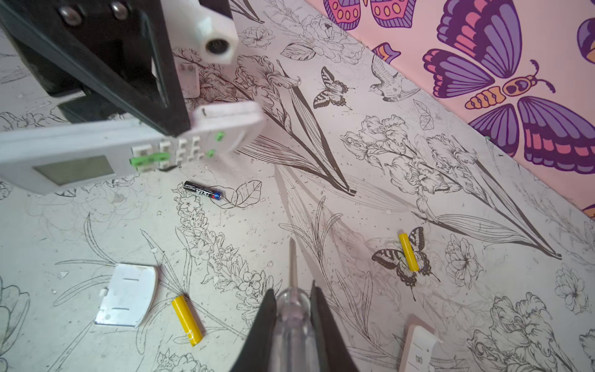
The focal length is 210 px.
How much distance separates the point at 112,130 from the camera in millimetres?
110

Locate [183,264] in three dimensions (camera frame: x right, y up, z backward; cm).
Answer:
(-11.2, -8.1, -21.8)

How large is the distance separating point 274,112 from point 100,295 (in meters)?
0.276

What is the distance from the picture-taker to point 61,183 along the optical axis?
11.5 cm

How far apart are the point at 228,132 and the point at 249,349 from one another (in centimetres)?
12.5

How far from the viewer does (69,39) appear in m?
0.096

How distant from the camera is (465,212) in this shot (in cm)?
31.6

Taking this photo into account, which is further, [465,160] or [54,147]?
[465,160]

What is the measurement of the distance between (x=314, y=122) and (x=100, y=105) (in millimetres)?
247

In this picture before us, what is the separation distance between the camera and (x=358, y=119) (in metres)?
0.346

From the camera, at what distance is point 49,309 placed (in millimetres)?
184

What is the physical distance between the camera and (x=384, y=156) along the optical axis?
327 mm

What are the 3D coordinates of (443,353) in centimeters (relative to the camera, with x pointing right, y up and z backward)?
(16.9, -18.0, -23.4)

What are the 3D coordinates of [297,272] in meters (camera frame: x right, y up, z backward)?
(0.006, -0.096, -0.236)

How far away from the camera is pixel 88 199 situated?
223 mm

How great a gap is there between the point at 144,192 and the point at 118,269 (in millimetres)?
76

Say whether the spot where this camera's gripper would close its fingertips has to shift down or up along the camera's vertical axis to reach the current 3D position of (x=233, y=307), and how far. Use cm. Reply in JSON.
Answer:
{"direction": "down", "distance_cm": 6.9}

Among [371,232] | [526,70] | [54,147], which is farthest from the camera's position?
[526,70]

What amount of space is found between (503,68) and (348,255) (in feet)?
1.308

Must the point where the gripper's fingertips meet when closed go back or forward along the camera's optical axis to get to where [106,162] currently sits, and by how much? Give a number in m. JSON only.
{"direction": "forward", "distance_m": 0.023}

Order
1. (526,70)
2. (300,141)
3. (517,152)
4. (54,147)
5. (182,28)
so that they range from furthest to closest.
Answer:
(517,152)
(526,70)
(300,141)
(182,28)
(54,147)

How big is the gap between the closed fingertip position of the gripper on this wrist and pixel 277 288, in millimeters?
145

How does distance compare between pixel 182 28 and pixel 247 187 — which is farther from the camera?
pixel 247 187

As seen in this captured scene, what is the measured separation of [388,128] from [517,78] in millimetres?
225

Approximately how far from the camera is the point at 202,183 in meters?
0.254

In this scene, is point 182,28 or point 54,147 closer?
point 54,147

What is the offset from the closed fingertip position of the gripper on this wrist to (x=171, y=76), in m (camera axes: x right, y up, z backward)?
(-0.071, 0.109, -0.031)
